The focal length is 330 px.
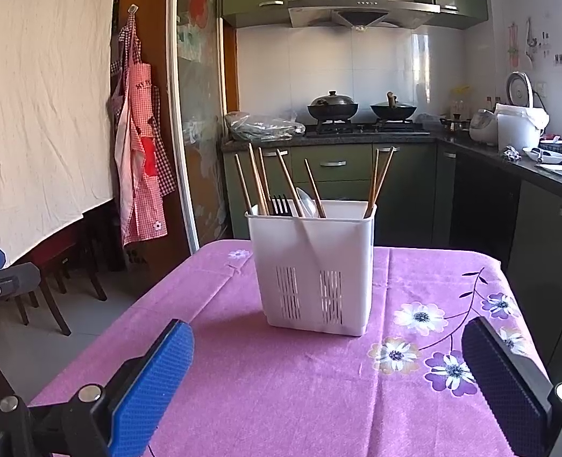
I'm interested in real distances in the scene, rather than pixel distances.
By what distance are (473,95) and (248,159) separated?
1.69 meters

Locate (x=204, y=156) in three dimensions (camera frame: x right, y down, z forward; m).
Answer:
(-0.414, -0.380, 1.718)

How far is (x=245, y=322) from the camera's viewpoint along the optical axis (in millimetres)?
449

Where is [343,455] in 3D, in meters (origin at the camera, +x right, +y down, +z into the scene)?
(0.049, 0.201, 0.240)

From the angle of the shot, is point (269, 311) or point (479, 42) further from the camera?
point (479, 42)

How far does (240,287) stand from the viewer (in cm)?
53.9

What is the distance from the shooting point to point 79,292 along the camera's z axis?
1.99 m

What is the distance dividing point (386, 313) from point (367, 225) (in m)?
0.17

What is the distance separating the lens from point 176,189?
1409mm

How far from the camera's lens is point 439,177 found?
1786 millimetres

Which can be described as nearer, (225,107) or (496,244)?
(496,244)

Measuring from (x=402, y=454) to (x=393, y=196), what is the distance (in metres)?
1.84

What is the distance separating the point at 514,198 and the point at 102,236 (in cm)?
250.8

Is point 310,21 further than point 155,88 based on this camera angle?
Yes

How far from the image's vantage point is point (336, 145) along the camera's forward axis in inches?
72.95

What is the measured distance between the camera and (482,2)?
1520mm

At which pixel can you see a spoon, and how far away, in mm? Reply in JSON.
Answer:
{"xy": [306, 202], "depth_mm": 399}

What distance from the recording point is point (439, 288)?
0.47 m
